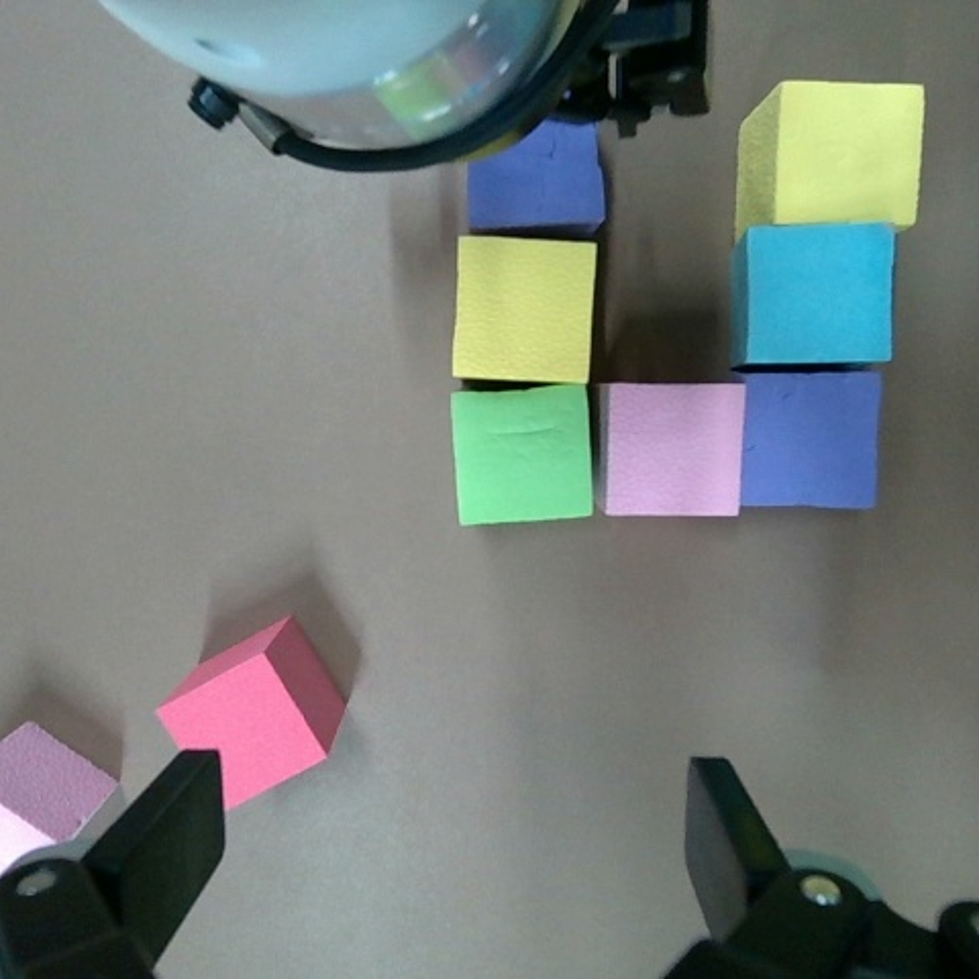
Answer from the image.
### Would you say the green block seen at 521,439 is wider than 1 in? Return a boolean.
True

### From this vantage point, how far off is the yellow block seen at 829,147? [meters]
0.336 m.

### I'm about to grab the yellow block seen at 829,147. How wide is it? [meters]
0.079 m.

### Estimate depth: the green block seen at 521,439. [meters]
0.351 m.

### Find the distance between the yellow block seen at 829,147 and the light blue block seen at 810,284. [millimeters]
58 mm.

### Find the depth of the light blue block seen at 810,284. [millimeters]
341 mm.

